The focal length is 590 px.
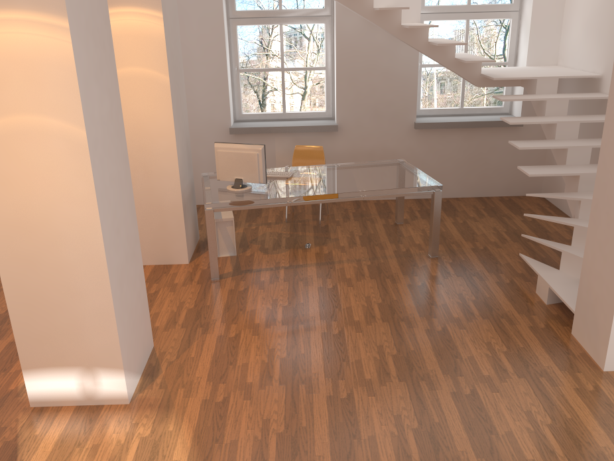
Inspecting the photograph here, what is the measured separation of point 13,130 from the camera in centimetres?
314

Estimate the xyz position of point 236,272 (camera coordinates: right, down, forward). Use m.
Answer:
(-0.68, 0.40, 5.63)

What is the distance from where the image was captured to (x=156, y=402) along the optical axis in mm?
3768

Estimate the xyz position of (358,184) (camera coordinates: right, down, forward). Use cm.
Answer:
(49, -44, 566)

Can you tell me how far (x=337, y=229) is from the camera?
21.8 ft

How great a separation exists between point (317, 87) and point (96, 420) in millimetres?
6712

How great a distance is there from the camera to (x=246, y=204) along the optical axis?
5.28 meters

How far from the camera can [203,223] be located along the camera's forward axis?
6947mm

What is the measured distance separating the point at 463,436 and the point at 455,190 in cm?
468

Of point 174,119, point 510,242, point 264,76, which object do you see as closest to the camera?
point 174,119

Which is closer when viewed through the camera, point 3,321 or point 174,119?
point 3,321

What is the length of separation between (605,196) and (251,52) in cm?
635

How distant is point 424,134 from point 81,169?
5.03 m

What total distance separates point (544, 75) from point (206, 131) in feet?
12.9

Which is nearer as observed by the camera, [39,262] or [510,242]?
[39,262]

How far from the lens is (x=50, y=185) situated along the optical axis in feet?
10.6

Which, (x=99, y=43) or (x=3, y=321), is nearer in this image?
(x=99, y=43)

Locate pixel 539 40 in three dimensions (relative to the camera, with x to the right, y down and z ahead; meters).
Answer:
(2.76, -2.25, 7.00)

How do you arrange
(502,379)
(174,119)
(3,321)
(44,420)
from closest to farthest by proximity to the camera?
(44,420) → (502,379) → (3,321) → (174,119)

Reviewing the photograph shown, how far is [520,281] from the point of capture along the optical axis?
529 cm

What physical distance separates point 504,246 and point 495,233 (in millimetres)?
389

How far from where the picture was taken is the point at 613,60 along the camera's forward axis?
230 inches

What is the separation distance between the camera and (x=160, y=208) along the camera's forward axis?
18.5ft
